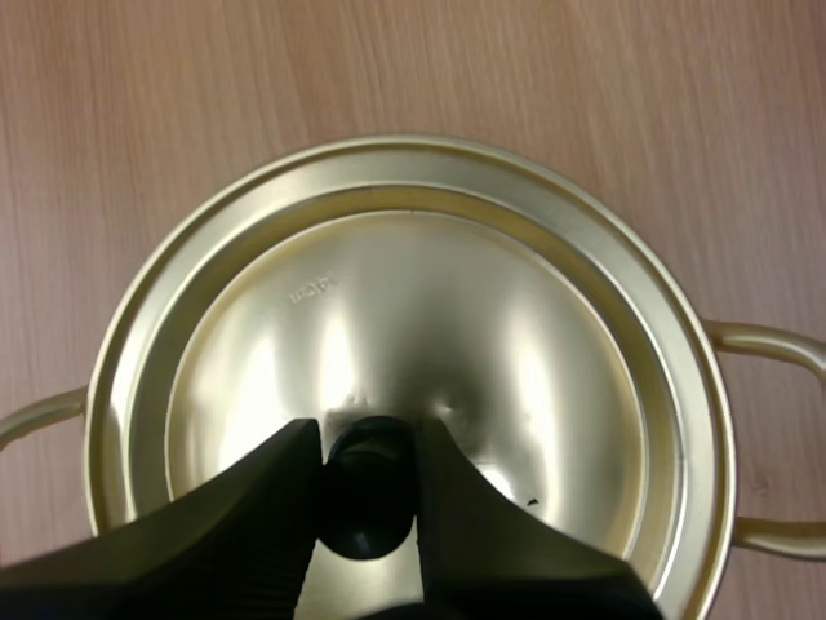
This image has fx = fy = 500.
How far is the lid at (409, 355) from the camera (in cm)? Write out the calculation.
Real span ≈ 17.4 cm
Edges: (119, 311), (724, 403)
Apparent span = √((724 − 119)² + (403 − 311)²) = 612 px
Distance = focal length × real span / apparent span = 500 × 17.4 / 612 = 14.2 cm
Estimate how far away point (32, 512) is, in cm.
22.7
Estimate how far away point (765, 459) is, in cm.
19.3
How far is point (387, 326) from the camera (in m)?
0.151
